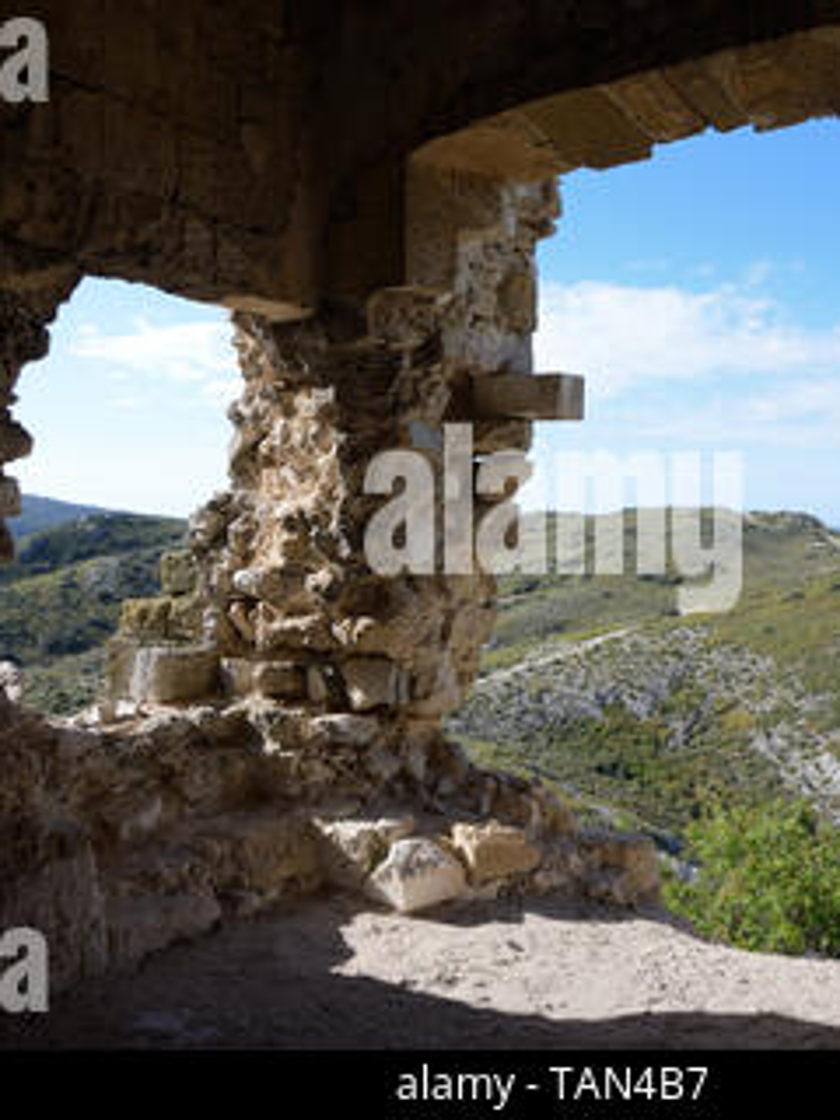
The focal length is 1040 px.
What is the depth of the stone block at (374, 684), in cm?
550.0
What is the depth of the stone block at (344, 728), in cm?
542.6
